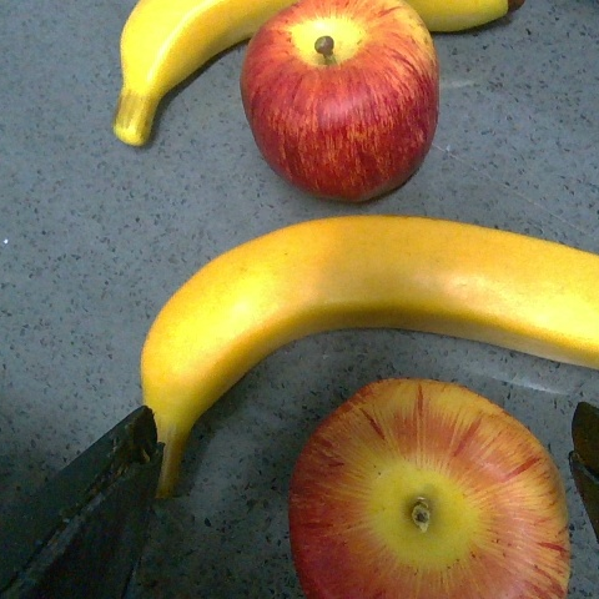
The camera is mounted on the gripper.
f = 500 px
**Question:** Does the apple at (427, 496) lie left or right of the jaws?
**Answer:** Easy: right.

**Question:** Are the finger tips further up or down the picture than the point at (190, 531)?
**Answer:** The finger tips are further up in the picture.

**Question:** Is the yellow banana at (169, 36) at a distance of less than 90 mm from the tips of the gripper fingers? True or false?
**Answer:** False

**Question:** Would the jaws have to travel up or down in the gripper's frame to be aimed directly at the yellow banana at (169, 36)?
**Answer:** It's up in the gripper's frame.

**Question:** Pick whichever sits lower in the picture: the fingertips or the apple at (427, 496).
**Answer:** In the picture, the apple at (427, 496) appears lower than the fingertips.

